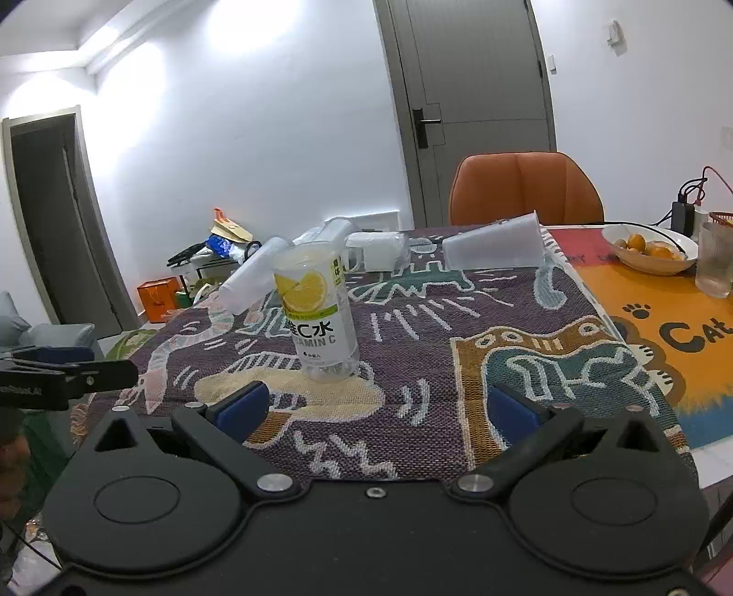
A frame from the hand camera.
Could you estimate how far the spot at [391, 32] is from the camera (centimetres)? 144.4
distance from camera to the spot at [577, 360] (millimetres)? 273
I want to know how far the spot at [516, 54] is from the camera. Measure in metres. 1.386
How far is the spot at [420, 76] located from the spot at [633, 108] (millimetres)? 1162
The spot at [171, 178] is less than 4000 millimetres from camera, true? yep
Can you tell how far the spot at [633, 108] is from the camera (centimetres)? 75.0
